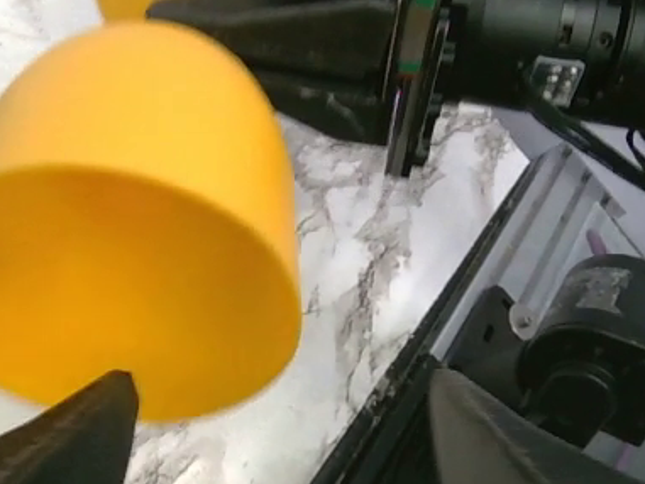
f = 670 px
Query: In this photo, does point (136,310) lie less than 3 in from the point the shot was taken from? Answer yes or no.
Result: No
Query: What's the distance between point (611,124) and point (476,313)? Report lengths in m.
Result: 0.219 m
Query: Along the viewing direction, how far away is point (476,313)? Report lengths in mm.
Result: 455 mm
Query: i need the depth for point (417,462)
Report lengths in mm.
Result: 372 mm
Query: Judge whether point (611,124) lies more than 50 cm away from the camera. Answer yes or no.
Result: No
